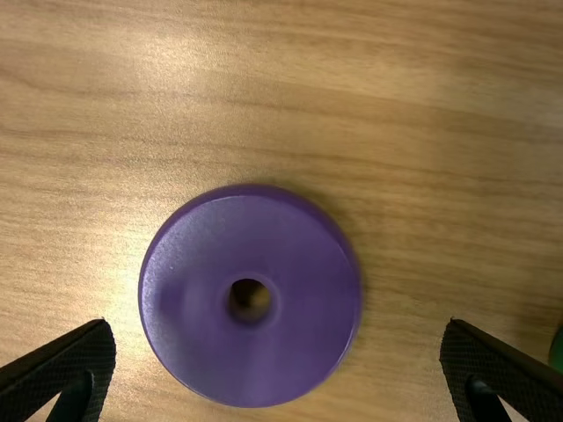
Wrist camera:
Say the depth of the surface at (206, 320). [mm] about 111mm
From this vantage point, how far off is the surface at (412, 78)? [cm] about 12.0cm
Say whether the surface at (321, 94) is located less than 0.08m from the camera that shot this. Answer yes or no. no
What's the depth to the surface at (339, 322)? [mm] about 109mm
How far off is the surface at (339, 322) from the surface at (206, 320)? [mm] about 43mm
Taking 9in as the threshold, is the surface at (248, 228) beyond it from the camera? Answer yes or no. no
